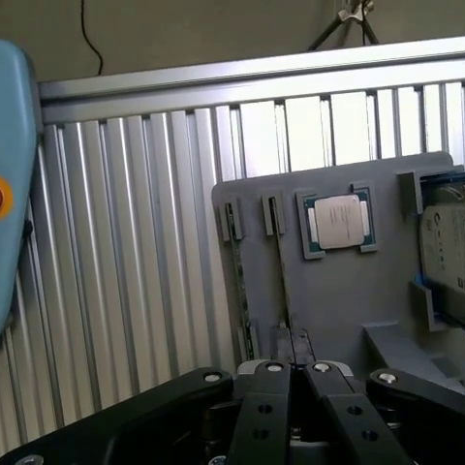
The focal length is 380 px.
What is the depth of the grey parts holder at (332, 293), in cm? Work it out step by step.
True size ~ 18.5 cm
Edges: (330, 168), (360, 374)
Size in pixels = sqrt((360 - 330)**2 + (374 - 168)**2) = 208 px
Depth = focal length * true size / size in pixels = 380 * 18.5 / 208 = 33.8 cm
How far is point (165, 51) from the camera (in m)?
1.17
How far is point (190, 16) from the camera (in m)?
1.16
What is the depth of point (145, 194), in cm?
34.6
